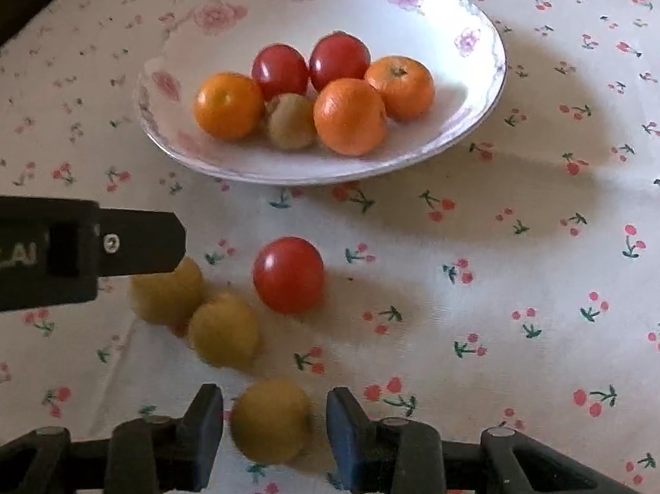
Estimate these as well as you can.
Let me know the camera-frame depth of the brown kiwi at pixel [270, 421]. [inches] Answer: About 5.5in.
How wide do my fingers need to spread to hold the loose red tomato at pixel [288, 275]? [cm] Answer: Roughly 2.8cm.
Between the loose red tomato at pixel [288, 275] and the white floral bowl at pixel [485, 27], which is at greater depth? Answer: I think the white floral bowl.
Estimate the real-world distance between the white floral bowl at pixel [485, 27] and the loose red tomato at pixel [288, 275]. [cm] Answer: Straight line: 16.8cm.
